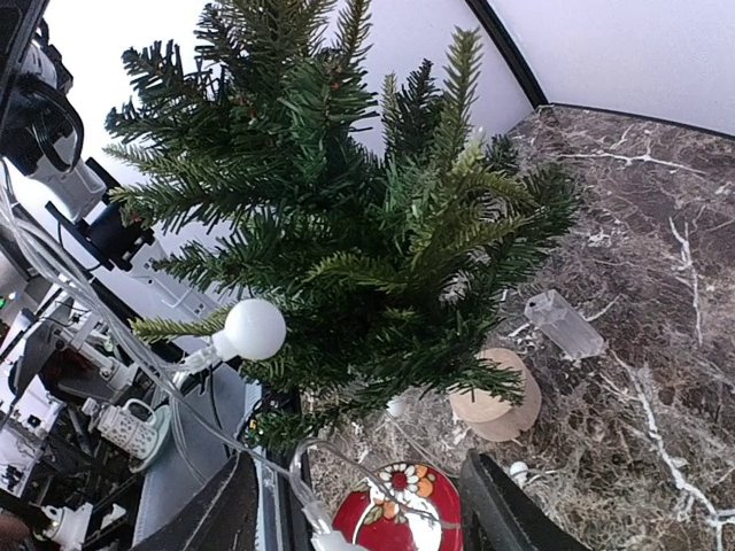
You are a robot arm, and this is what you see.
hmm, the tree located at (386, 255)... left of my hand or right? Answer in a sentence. To reach the tree located at (386, 255), the hand has to go right.
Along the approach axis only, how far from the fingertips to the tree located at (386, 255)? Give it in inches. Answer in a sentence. The forward distance from the fingertips along the approach axis to the tree located at (386, 255) is 4.5 in.
